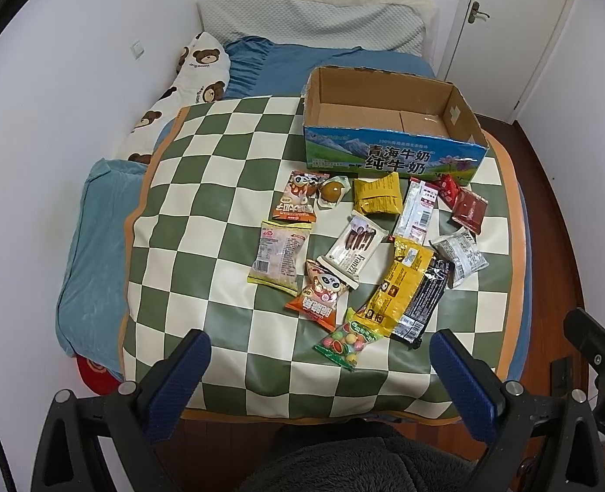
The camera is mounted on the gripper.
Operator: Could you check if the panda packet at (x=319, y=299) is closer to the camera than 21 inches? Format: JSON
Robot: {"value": true}
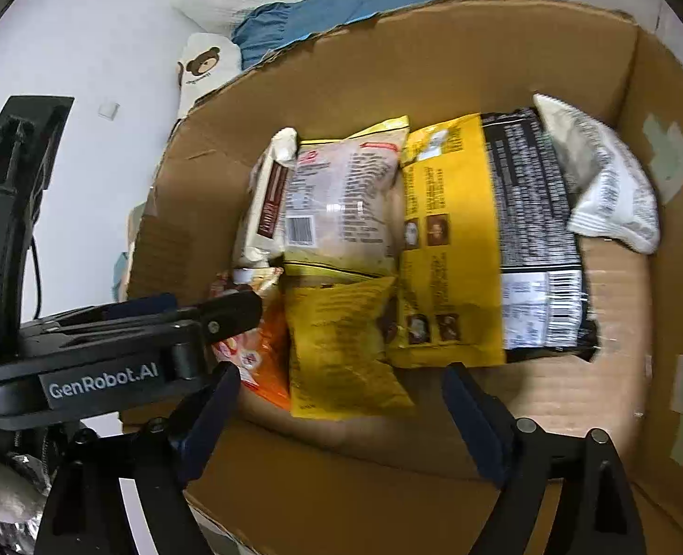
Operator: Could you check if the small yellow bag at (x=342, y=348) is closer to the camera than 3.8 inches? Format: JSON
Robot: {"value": false}
